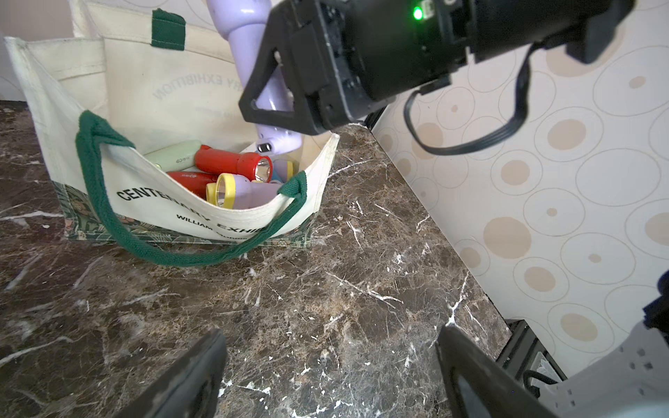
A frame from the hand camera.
* **camera depth of the red flashlight located at (217, 161):** 34.5 cm
* **the lilac flashlight located at (238, 16) lateral offset:** Left 6.4 cm
* **the red flashlight located at (217, 161) lateral offset:** Left 16.8 cm
* **depth at the lilac flashlight located at (238, 16):** 16.0 cm
